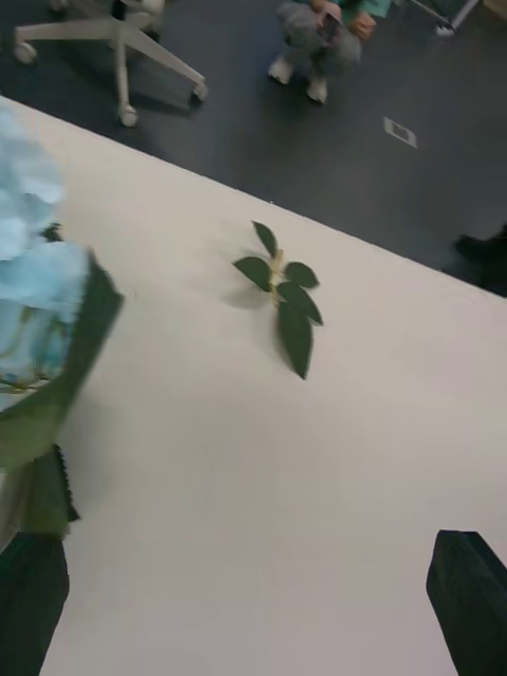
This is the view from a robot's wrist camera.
> How far away does the point at (194, 536) sit from the point where this was shot?
285 mm
> Is it the point at (239, 642) or the point at (353, 540) that's farther from the camera?
The point at (353, 540)
> ok so the point at (256, 618) and the point at (273, 127), which one is further away from the camera in this shot
The point at (273, 127)
> What distance separates the point at (167, 442) from the camera?
307 mm
> Can you measure the point at (273, 127) to the point at (194, 536)?
1846 mm
